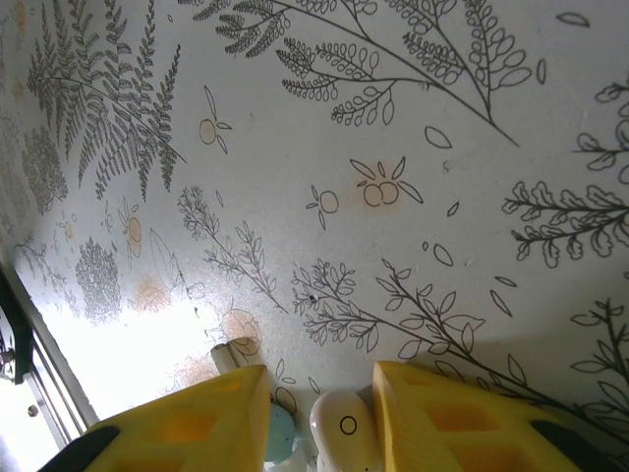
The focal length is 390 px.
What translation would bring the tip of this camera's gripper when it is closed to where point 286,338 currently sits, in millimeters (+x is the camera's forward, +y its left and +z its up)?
(20, 10, 5)

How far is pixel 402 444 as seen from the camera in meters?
0.068

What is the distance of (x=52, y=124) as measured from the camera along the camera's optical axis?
20.6 centimetres

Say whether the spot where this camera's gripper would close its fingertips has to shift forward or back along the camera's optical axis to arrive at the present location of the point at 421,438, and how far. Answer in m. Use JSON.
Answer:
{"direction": "back", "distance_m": 0.033}

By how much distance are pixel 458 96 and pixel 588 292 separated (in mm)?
41

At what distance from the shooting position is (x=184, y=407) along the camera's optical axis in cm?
7.1

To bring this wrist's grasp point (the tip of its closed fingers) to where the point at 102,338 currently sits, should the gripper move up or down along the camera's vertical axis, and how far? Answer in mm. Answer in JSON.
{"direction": "down", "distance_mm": 20}

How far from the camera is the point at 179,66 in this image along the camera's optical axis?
12.6cm

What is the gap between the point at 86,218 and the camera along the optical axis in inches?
7.69

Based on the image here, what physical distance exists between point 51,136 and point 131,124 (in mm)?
93

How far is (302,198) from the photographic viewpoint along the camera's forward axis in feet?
0.331

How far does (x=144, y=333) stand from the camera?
0.173 m

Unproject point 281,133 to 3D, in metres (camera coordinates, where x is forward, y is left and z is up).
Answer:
(0.102, 0.009, 0.027)

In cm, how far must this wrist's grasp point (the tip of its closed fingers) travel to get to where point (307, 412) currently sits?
2.5

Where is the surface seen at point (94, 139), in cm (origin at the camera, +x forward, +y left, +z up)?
(17.5, 10.2, 4.4)

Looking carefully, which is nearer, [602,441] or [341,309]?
[602,441]

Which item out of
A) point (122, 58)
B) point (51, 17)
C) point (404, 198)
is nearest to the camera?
point (404, 198)

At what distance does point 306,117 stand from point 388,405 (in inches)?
2.71

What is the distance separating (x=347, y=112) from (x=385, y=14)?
0.069ft

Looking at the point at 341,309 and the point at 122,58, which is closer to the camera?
the point at 341,309

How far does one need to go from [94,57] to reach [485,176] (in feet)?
0.557

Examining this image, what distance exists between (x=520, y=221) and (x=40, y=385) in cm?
38.3

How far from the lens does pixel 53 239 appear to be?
23.4 centimetres

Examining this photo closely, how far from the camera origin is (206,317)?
0.454 ft

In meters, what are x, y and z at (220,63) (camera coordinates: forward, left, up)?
(0.113, 0.029, 0.051)

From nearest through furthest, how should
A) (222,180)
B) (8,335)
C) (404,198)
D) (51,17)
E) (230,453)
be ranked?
1. (230,453)
2. (404,198)
3. (222,180)
4. (51,17)
5. (8,335)

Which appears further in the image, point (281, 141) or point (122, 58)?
point (122, 58)
